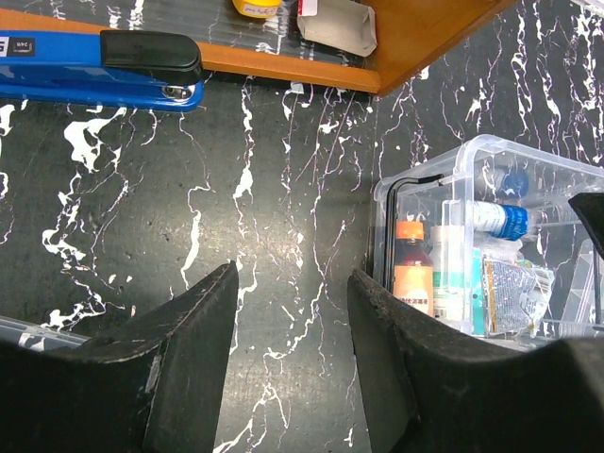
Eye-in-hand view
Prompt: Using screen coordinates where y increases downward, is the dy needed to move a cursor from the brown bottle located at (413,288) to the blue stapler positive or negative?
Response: negative

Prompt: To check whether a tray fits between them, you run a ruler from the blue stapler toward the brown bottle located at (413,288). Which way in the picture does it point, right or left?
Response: right

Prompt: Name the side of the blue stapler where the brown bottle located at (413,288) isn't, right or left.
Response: left

